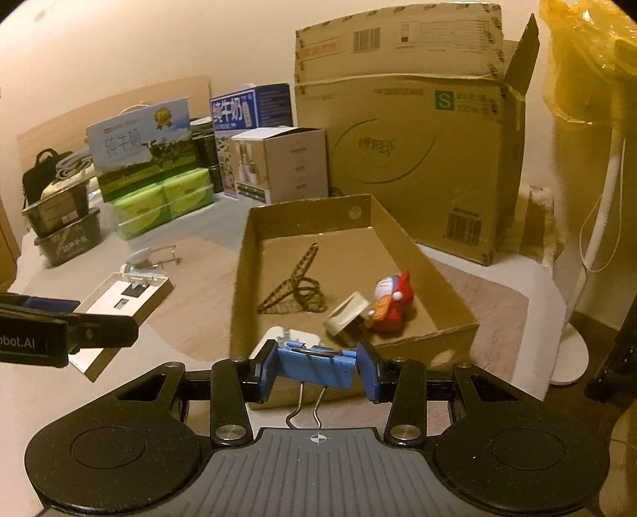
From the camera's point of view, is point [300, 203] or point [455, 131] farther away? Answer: point [300, 203]
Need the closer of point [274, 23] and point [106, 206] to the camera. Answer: point [106, 206]
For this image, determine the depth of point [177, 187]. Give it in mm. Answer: 649
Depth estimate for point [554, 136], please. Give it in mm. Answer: 628
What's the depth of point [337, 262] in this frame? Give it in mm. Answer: 447
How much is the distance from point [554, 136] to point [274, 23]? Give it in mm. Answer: 1347
